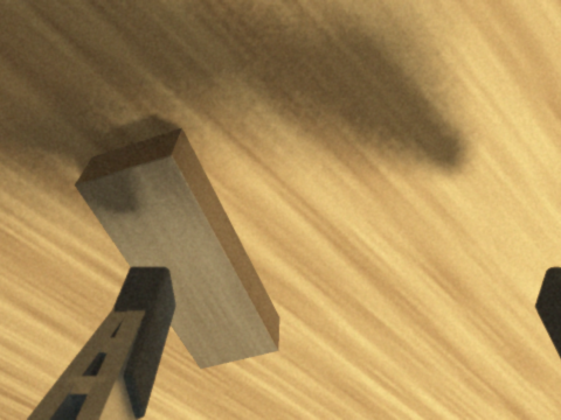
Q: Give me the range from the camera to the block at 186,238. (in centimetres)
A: 13.8
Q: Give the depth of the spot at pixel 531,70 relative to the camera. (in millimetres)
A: 125
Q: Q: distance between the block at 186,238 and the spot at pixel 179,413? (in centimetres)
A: 9.7
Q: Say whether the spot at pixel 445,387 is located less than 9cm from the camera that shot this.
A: nope
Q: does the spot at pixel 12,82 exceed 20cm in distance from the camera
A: nope
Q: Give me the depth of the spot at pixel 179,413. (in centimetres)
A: 20.5
